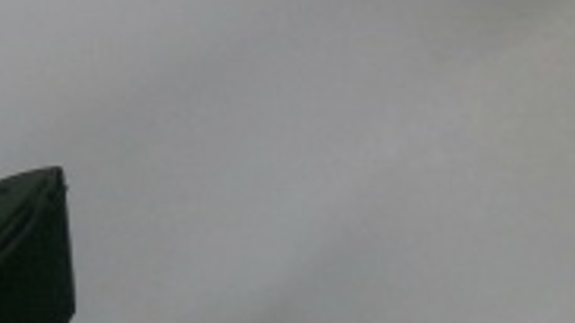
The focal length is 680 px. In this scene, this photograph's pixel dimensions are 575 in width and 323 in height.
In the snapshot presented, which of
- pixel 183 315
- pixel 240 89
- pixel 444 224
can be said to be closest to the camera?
pixel 183 315

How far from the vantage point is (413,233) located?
17.8cm

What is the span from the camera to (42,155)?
184 mm

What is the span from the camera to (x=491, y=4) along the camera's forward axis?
0.771 feet

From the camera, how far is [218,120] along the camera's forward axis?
196 mm

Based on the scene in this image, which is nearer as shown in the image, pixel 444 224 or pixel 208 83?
pixel 444 224

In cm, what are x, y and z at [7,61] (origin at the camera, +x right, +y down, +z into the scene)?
(-8.5, -3.0, 20.4)

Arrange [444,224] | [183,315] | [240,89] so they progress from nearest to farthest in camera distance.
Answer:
[183,315] → [444,224] → [240,89]

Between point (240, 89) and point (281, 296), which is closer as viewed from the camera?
point (281, 296)

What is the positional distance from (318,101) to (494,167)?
0.053 meters

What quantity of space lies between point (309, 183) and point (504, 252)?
0.175ft

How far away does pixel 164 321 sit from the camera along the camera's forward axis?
0.159m

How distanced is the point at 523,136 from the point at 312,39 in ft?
0.232

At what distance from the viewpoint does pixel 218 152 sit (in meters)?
0.189

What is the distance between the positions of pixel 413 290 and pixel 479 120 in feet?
0.202

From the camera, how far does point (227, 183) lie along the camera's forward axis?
0.183m

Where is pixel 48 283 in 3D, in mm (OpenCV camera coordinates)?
(-30, 15, 85)

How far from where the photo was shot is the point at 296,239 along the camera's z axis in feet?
0.574

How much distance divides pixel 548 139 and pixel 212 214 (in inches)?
3.96

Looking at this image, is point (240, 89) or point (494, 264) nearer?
point (494, 264)

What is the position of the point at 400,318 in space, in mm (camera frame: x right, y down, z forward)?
(27, 38, 164)

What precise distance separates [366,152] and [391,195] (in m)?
0.016

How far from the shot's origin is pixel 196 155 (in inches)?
7.41
